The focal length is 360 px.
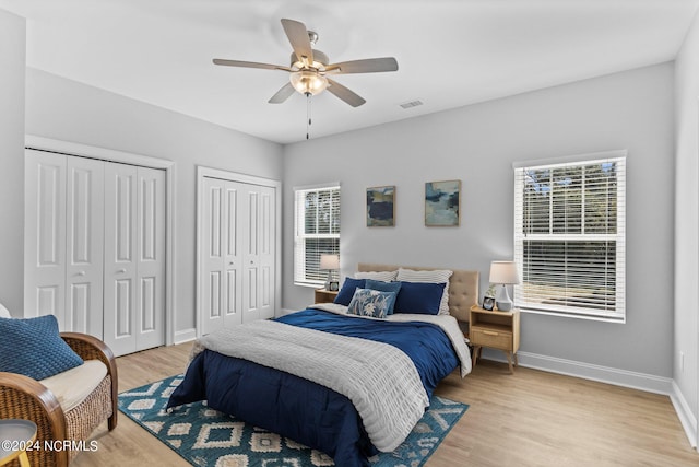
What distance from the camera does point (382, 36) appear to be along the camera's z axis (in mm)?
2764

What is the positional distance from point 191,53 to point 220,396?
8.94ft

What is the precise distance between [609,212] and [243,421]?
363 cm

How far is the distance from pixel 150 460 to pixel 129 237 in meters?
2.60

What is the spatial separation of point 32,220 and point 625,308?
5474mm

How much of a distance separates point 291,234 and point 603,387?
4.35m

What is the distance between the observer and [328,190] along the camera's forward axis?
5.44 meters

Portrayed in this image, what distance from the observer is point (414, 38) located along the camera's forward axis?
2791 mm

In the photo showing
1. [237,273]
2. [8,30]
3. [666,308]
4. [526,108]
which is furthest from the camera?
[237,273]

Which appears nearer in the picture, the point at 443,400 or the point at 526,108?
the point at 443,400

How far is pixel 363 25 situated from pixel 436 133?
203 centimetres

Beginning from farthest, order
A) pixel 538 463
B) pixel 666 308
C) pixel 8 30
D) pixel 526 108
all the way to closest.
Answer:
pixel 526 108, pixel 666 308, pixel 8 30, pixel 538 463

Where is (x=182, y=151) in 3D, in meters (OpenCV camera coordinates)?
(-2.09, -1.03, 4.53)

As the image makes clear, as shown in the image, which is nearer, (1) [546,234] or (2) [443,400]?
(2) [443,400]

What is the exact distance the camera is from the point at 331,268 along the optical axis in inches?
197

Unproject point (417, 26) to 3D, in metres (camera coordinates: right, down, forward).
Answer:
(0.50, -1.51, 2.64)

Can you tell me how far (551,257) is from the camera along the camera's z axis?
3652 mm

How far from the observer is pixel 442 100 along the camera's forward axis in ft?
13.1

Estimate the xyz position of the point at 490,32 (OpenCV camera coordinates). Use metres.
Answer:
(1.06, -1.50, 2.71)

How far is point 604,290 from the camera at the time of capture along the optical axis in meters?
3.39

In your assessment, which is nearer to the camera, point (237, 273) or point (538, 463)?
point (538, 463)

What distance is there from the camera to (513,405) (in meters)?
2.91

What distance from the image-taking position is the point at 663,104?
3.15 meters
